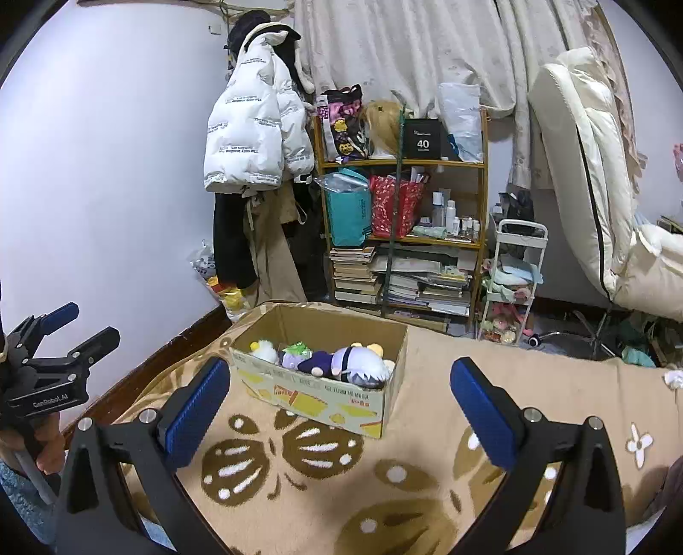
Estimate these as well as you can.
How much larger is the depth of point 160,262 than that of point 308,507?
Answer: Approximately 77.8 cm.
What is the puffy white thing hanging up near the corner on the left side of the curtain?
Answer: It is a white puffer jacket with small dark lettering on it.
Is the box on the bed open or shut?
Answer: The box is open at the top.
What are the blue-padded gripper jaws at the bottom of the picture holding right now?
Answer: Nothing
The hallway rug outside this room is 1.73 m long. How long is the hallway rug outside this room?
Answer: The hallway rug is 1.73 m long.
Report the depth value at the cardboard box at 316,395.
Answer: Approximately 32.2 cm.
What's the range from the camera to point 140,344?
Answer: Approximately 96.5 cm.
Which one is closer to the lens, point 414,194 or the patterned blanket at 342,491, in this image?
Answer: The patterned blanket at 342,491.
